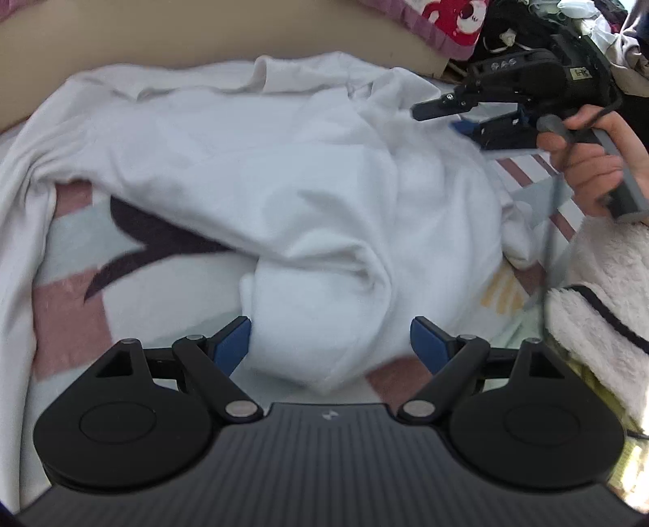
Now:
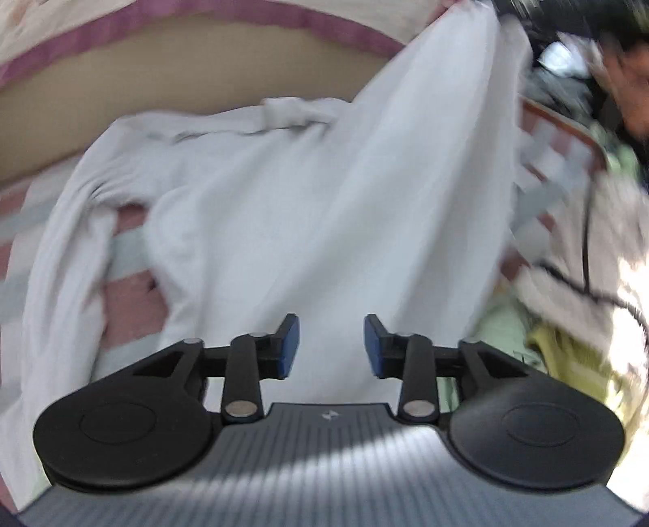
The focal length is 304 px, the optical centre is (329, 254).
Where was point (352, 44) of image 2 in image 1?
[357, 0]
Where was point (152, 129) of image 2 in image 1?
[115, 85]
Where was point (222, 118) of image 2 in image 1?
[197, 73]
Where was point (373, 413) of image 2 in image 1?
on the gripper
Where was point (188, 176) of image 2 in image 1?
[144, 141]
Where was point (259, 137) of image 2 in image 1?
[239, 94]
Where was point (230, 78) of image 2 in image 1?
[211, 27]
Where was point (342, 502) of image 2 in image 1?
on the gripper
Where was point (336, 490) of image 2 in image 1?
on the gripper
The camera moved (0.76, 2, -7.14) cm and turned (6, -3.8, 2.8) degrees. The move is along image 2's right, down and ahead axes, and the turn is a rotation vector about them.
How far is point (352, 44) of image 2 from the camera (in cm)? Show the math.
In image 1: (357, 0)
Lens distortion: too large to triangulate
Depth by eye ~ 47.6 cm
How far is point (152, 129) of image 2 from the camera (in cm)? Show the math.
In image 1: (115, 85)
Lens distortion: too large to triangulate
Depth by eye ~ 37.3 cm
